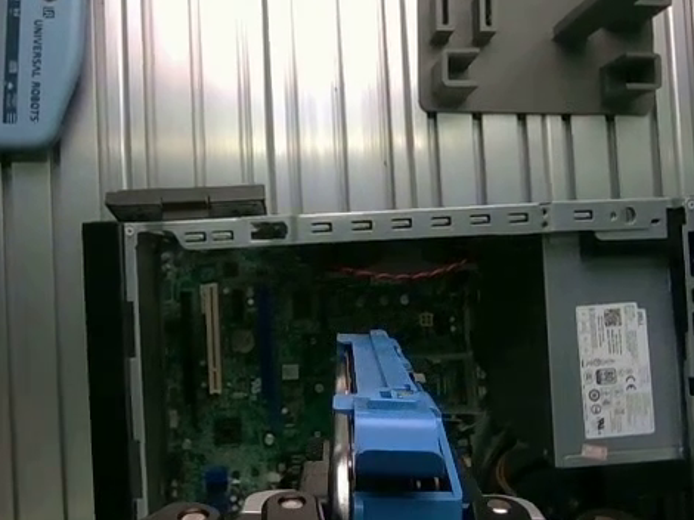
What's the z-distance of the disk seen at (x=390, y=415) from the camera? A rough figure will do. 5 in
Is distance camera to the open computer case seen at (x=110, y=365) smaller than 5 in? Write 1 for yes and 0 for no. 0
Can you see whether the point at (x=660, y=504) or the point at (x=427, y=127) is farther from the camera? The point at (x=427, y=127)
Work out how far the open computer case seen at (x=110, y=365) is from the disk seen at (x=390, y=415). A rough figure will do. 9 in
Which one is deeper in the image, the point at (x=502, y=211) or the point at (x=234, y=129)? The point at (x=234, y=129)
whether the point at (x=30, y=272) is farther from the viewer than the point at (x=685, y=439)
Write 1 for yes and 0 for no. 1
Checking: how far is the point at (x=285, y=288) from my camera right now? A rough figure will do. 19 in
